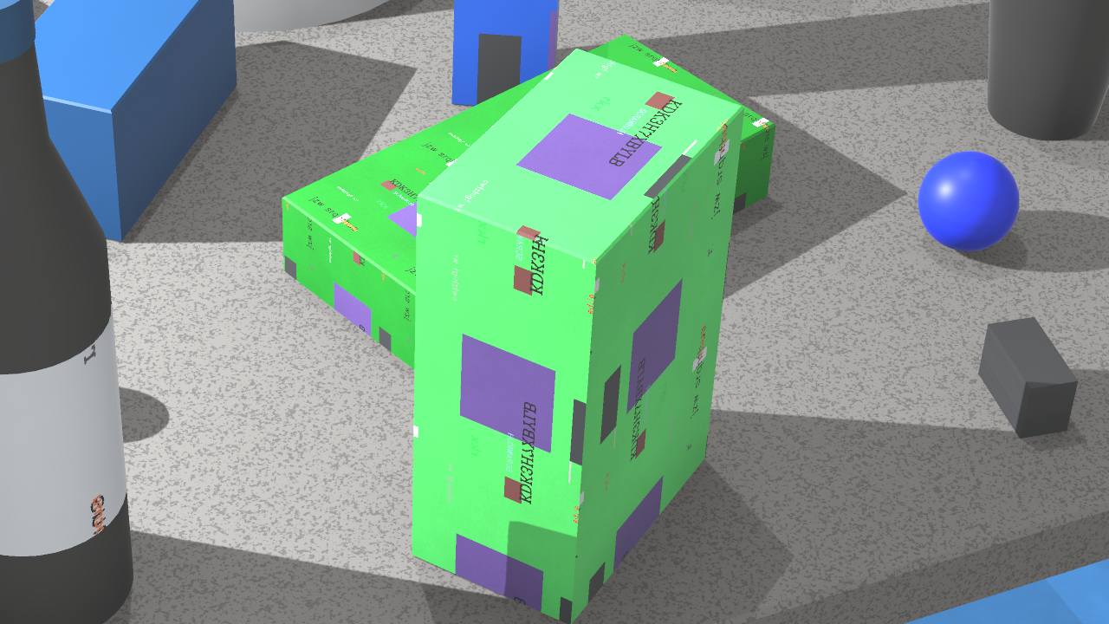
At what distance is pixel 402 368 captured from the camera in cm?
94.0

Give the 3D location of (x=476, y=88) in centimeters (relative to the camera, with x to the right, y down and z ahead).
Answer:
(-3.3, -9.4, 107.1)

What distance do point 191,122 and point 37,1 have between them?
135 mm

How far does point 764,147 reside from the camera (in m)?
1.01

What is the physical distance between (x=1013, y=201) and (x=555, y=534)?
0.28 meters

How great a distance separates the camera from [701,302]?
0.84 metres

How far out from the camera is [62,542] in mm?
799

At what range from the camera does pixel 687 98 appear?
0.81 metres

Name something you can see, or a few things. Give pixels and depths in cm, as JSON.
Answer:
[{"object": "ball", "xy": [969, 201], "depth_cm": 98.6}, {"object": "box", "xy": [568, 328], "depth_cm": 76.6}]

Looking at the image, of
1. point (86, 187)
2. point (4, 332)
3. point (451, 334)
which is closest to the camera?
point (4, 332)

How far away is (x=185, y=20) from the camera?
100.6cm

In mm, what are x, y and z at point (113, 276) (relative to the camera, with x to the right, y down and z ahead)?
(-170, -14, 975)

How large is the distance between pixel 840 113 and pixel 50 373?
440 mm

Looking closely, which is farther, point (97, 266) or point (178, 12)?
point (178, 12)

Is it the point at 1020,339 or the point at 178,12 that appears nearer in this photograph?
the point at 1020,339

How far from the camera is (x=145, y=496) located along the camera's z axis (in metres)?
0.88

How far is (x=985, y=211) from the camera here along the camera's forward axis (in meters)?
0.99

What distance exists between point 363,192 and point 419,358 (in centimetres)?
17.0
